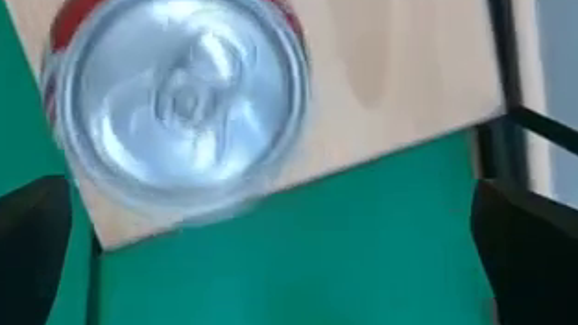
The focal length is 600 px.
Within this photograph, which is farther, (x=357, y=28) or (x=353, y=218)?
(x=353, y=218)

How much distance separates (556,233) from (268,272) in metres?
0.241

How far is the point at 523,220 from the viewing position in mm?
96

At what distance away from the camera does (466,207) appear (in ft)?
1.102

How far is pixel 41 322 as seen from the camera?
0.091 m

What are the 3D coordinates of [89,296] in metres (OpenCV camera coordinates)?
(-0.101, 0.067, 0.298)

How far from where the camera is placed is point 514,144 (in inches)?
11.55

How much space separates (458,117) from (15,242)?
212 mm

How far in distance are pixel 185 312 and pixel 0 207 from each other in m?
0.242

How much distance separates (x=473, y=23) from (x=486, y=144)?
72mm

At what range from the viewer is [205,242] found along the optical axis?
1.010 ft

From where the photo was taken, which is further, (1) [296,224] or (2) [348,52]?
(1) [296,224]

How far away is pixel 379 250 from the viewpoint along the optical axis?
1.092ft

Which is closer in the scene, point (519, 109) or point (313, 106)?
point (313, 106)

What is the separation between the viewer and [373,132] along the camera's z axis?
10.00 inches

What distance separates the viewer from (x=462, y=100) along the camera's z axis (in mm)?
258

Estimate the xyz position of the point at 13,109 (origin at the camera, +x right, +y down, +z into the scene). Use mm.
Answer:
(-131, -25, 271)

